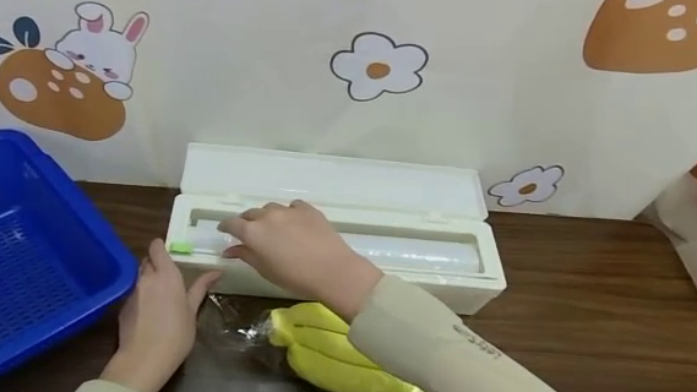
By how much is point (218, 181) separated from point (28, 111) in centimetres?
21.0

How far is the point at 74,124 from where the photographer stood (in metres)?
0.552

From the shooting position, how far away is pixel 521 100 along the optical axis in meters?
0.606

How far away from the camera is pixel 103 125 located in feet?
1.823

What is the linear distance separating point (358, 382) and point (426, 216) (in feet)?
0.685

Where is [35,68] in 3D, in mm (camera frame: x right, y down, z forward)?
(-296, -135, 501)

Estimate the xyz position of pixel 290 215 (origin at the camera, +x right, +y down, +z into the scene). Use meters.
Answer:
(-0.050, 0.019, 0.482)

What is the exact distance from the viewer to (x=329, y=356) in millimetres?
544

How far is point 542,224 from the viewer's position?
0.797 meters

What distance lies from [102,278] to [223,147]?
20.7cm

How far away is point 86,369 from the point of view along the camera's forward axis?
492 millimetres

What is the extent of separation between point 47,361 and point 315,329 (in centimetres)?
25.0

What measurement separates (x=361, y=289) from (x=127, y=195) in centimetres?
49.6

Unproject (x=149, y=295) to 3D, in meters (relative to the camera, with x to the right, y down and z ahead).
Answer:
(-0.172, 0.096, 0.475)

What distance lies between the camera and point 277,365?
0.559 m

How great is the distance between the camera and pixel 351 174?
2.132 feet

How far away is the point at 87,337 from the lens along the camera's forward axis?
1.619ft
